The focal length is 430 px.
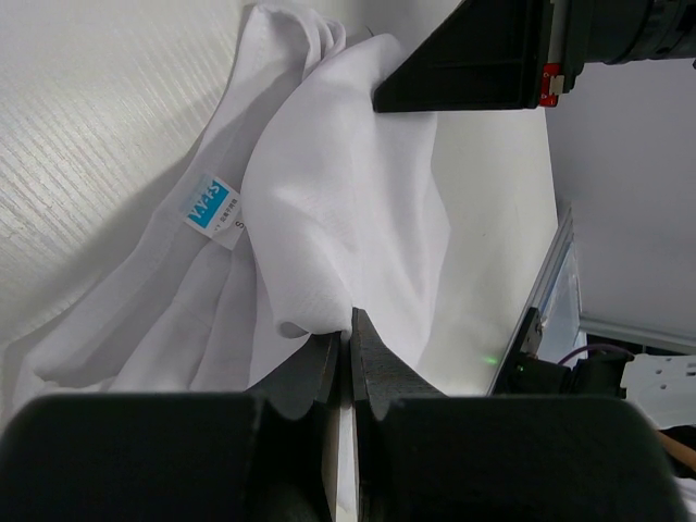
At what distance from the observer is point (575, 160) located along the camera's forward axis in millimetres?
619

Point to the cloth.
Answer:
(327, 218)

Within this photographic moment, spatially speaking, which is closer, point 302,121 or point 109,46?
point 109,46

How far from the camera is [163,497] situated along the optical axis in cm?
2.9

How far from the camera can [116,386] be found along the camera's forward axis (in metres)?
0.167

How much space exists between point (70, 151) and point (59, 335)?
66 mm

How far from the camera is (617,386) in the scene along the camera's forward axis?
46.0cm

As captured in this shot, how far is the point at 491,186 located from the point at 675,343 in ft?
1.961

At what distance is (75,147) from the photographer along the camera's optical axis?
15.0 cm

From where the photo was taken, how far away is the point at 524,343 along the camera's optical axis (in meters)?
0.567

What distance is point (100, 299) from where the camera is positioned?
163 mm

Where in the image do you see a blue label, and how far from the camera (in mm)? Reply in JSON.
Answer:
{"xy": [211, 206], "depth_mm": 190}

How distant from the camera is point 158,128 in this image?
17.1cm

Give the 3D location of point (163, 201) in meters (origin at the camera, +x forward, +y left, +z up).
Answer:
(0.176, 0.077, 0.027)

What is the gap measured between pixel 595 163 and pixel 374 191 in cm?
50.7

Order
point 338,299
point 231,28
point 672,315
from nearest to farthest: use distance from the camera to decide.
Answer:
point 338,299 < point 231,28 < point 672,315

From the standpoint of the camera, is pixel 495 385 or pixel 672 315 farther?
pixel 672 315

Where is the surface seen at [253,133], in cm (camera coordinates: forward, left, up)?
(20.6, 4.7, 6.5)

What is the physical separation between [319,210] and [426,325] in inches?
5.56
